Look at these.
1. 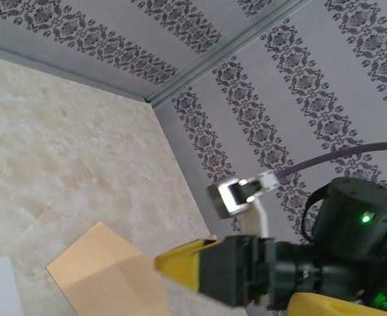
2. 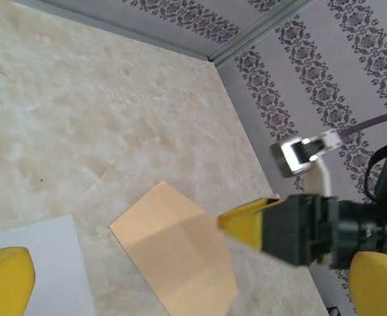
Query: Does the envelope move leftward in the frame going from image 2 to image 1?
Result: yes
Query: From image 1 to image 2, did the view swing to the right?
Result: no
